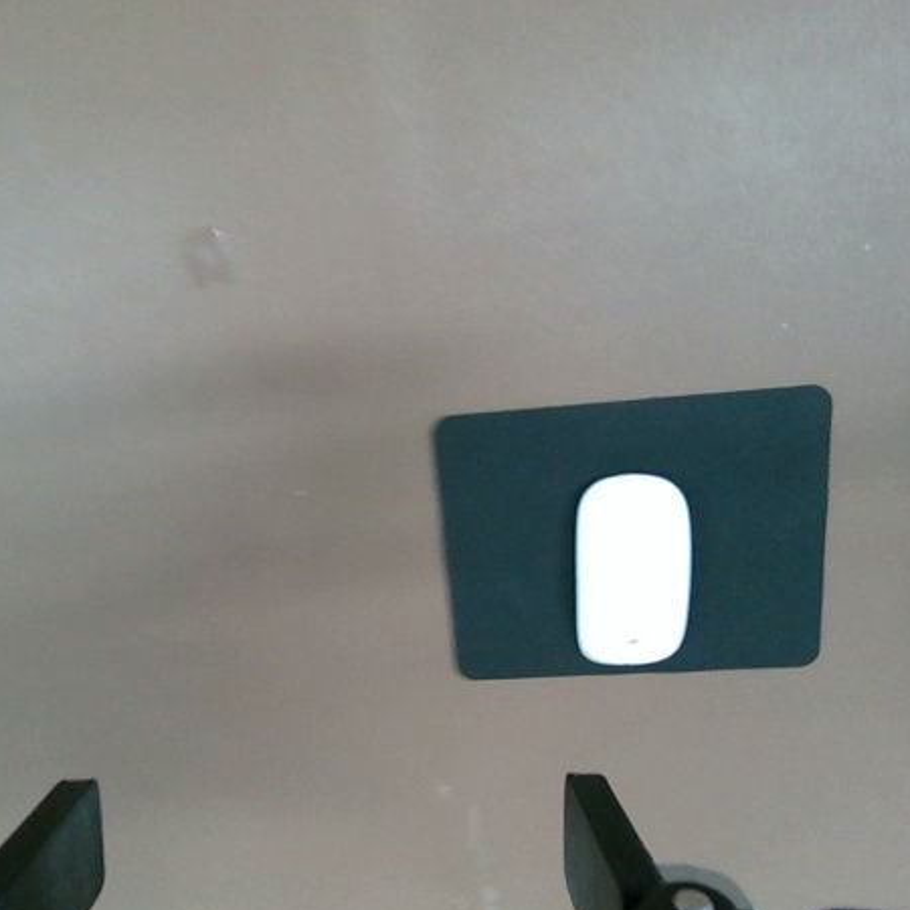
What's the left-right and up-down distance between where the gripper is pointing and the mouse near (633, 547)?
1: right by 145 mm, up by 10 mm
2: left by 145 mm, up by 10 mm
1: right by 145 mm, up by 10 mm
